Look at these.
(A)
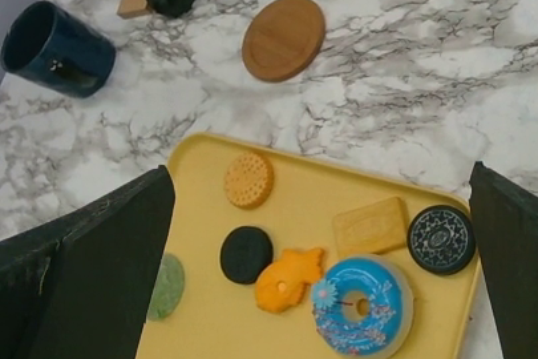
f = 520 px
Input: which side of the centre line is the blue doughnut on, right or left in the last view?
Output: Right
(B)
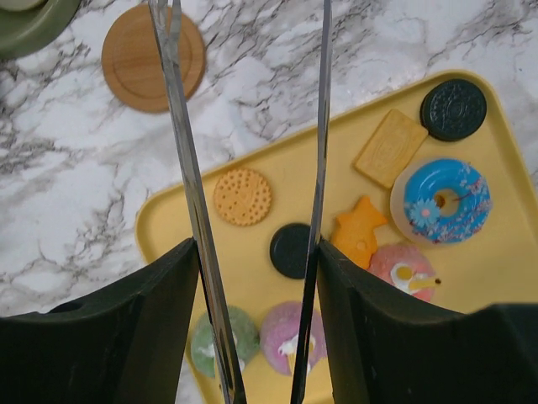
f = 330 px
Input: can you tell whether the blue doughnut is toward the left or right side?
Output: Right
